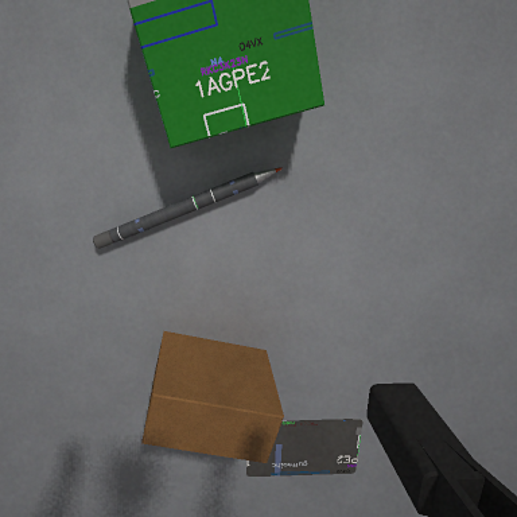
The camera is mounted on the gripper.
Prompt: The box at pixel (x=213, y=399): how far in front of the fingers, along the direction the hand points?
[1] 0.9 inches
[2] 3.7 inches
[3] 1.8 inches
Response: 2

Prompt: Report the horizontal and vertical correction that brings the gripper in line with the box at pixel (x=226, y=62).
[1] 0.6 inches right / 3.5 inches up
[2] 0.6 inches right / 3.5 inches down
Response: 1

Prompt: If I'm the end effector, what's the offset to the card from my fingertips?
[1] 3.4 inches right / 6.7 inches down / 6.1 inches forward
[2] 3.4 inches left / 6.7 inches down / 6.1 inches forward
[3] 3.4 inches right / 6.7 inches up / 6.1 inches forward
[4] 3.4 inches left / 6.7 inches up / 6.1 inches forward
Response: 1

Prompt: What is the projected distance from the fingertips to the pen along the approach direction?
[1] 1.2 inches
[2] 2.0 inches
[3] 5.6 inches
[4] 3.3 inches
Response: 3

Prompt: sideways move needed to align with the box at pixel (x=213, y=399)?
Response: 0.4 inches right

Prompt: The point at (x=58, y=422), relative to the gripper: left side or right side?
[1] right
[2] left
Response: 2

